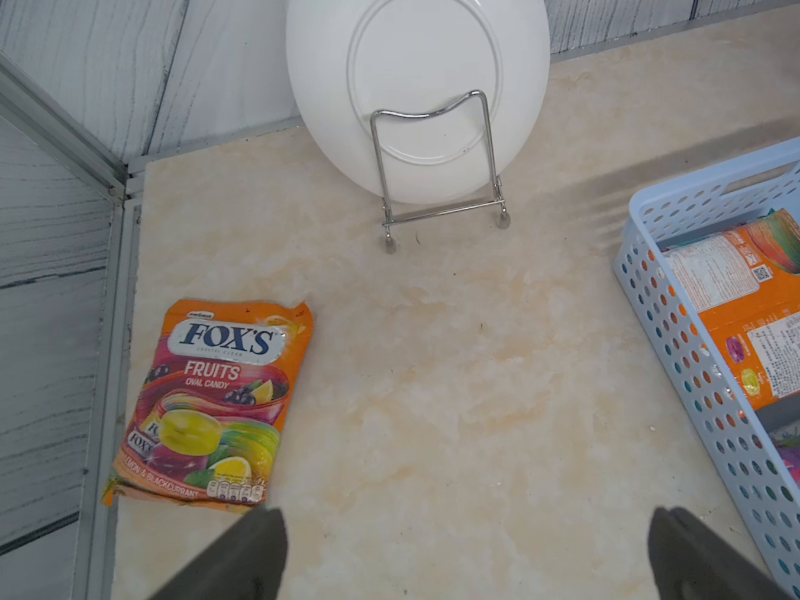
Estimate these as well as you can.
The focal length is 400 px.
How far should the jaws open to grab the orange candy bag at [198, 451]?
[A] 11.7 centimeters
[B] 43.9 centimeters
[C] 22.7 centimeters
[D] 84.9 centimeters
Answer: [A]
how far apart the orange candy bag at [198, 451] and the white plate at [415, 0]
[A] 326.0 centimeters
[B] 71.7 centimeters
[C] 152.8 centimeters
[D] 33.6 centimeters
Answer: [D]
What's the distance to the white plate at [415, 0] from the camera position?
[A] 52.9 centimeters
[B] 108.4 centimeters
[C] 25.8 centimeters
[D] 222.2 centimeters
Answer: [C]
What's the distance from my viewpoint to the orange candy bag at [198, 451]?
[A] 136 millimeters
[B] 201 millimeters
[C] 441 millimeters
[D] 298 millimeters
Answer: [D]
